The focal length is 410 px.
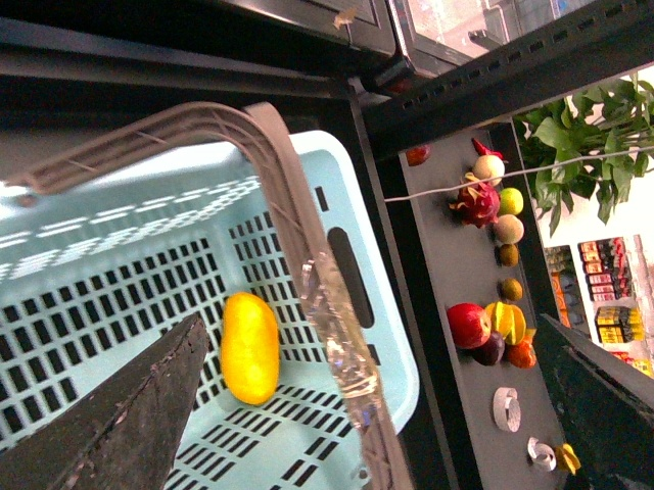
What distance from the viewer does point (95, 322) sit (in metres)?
0.390

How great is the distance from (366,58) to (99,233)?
43.8 cm

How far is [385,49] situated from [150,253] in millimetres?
426

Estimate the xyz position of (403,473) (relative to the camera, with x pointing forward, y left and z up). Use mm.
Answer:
(190, -36, -104)

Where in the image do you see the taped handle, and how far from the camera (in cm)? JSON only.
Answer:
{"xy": [327, 305], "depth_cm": 16.8}

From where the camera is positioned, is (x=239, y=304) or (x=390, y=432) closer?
(x=390, y=432)

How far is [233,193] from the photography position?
0.386m

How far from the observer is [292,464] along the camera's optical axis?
1.169ft

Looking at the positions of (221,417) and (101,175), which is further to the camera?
(221,417)

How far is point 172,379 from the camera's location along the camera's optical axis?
0.271ft

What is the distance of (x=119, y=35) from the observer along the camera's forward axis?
373 millimetres

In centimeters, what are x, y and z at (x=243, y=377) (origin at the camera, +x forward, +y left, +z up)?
(44.2, 9.0, -13.8)

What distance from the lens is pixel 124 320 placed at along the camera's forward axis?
40.8 cm

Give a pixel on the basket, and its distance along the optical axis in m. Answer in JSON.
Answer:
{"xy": [101, 276], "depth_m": 0.397}

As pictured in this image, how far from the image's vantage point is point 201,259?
47.9cm

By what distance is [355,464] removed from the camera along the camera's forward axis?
341 mm

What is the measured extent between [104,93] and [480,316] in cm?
79.2

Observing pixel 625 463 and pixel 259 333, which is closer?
pixel 625 463

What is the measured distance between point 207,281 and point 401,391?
25.0 centimetres
